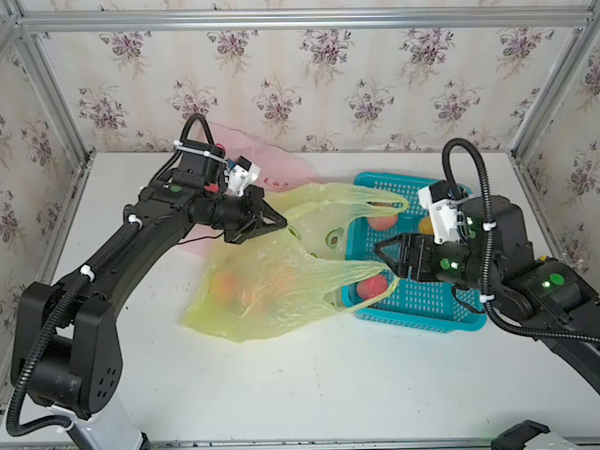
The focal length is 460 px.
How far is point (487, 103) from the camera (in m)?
1.166
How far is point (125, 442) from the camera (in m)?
0.621
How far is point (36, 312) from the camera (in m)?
0.457
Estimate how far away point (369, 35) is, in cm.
103.2
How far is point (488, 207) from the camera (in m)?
0.534
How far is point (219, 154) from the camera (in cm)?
70.8
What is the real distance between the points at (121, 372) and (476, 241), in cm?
44.4
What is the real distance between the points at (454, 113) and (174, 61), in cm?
70.5
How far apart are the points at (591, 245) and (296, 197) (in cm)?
66.1
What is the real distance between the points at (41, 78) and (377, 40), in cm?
75.5
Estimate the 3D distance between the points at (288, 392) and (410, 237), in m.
0.388
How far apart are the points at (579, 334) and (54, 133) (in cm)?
114.0
